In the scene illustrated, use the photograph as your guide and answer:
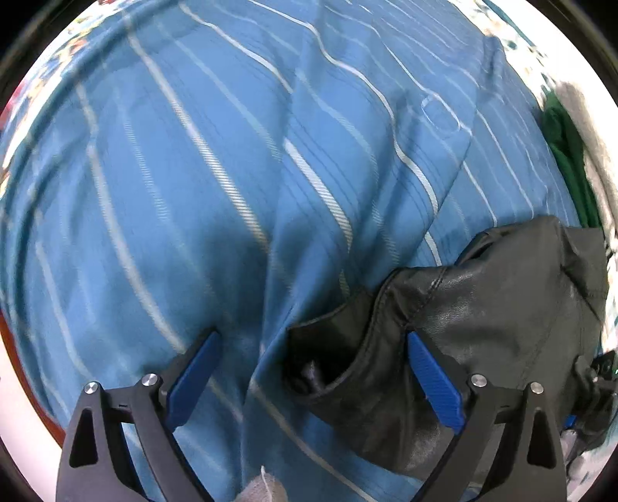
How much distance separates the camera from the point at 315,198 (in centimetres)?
10.3

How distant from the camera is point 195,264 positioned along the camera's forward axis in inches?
3.78

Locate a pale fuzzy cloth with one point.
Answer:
(595,128)

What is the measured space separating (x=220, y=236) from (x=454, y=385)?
11.0 centimetres

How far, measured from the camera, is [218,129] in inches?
3.92

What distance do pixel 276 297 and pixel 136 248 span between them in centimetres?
7.1

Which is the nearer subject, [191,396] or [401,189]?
[191,396]

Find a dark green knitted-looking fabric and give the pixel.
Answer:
(568, 154)

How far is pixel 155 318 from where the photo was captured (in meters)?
0.091

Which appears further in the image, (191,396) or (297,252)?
(297,252)

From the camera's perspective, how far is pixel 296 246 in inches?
4.12

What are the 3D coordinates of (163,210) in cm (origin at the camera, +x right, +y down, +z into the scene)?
(-6.7, -2.2, 9.3)

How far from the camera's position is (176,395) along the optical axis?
0.197ft

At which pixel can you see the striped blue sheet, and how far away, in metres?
(231,173), 0.100 metres

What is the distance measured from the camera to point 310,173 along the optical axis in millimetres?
103

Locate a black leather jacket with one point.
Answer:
(502, 309)

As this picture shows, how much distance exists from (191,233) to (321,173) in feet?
0.209

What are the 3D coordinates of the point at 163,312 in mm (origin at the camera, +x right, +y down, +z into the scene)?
(-66, 25, 92)

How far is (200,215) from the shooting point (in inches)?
3.83

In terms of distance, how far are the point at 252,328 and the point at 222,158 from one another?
81 mm

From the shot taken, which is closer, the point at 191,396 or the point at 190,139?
the point at 191,396
